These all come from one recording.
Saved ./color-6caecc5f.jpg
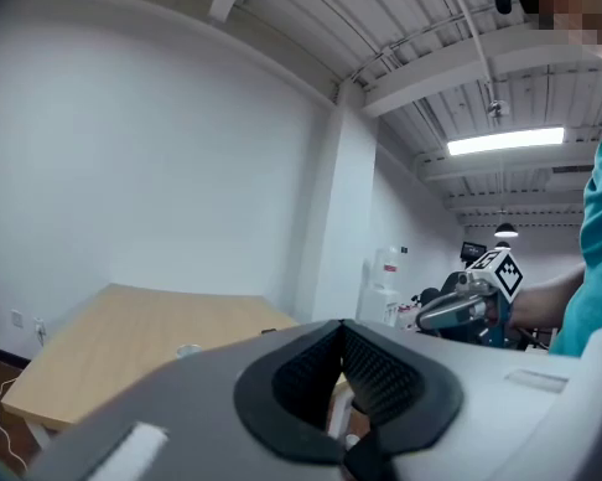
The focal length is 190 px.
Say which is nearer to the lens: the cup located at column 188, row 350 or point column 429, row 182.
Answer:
The cup located at column 188, row 350.
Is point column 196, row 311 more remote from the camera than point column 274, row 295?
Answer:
No.
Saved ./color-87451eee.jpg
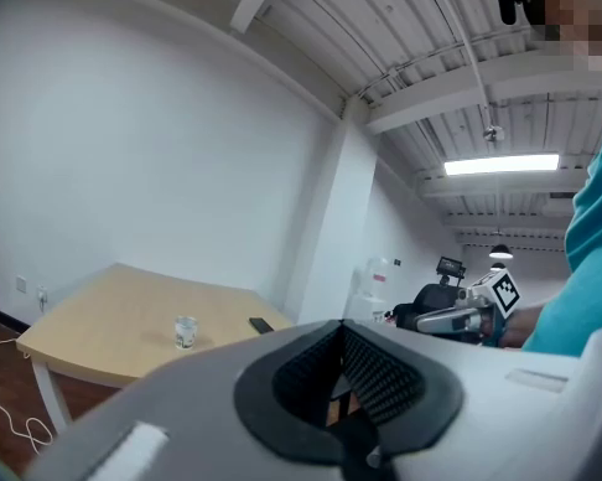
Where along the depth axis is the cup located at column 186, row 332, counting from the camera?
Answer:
The camera is 1.7 ft from the cup located at column 186, row 332.
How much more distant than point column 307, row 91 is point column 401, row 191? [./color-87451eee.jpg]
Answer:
Around 3.9 ft deeper.
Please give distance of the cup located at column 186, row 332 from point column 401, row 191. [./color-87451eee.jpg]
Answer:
That's roughly 10.1 ft.
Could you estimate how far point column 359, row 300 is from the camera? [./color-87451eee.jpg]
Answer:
6.0 ft or so.
